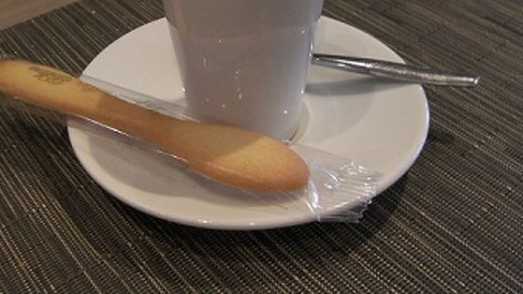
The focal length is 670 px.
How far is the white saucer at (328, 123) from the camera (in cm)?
25.3
